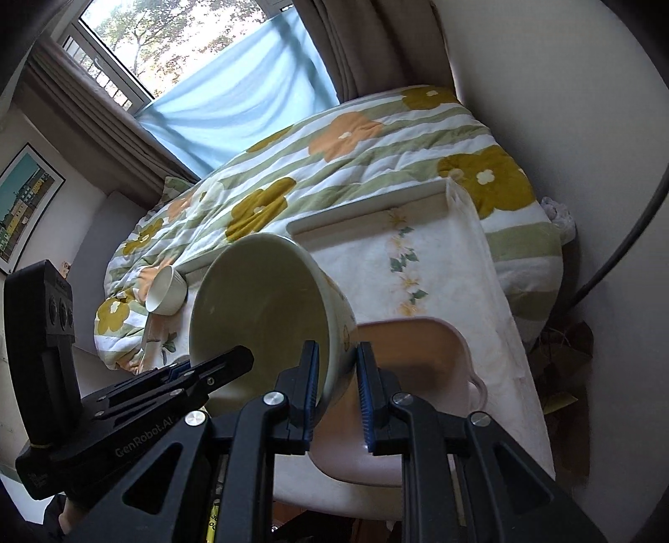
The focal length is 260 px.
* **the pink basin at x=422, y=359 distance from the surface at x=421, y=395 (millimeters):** 39
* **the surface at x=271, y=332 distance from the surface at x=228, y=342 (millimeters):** 32
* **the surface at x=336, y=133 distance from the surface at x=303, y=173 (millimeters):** 245
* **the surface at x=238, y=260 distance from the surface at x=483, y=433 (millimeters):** 161
